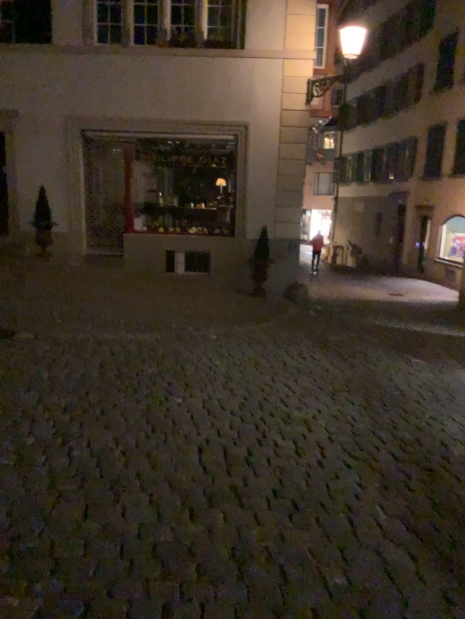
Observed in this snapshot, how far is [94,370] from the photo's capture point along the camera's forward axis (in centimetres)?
451

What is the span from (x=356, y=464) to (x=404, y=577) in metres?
1.05

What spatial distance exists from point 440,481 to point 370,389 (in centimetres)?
167

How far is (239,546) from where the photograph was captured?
7.29 feet

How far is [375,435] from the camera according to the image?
3648 millimetres

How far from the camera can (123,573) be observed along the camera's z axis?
198cm

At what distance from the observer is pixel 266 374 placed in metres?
4.87

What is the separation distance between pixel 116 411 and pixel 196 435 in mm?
647

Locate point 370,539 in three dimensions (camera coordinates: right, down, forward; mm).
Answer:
(646, 1102, 2389)

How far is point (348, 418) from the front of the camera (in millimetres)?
3932

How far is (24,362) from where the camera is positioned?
451 centimetres

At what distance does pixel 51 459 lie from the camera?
9.29 feet

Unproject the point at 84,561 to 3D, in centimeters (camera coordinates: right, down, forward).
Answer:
(-58, 102, 203)

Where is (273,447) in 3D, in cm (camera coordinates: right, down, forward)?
(27, 93, 330)

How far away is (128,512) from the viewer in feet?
7.85

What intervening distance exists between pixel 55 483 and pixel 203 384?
1970 millimetres

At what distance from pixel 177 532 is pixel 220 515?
259mm
